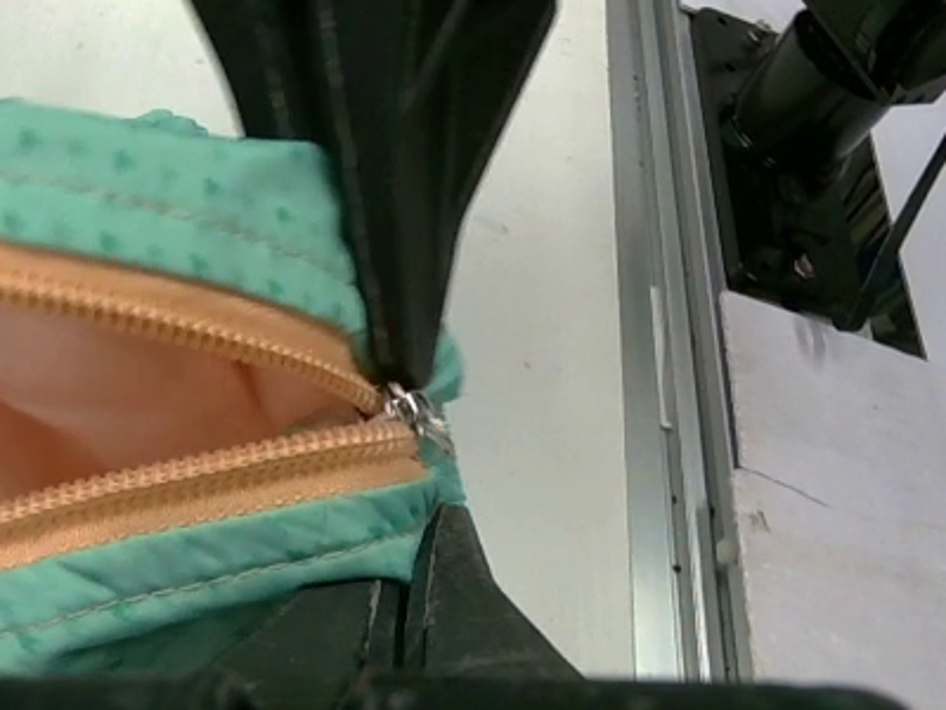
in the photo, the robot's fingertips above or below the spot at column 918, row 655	above
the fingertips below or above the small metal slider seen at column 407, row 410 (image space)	below
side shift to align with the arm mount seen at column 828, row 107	right: 175 millimeters
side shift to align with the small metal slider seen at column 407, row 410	left: 1 millimeter
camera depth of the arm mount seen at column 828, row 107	424 millimeters
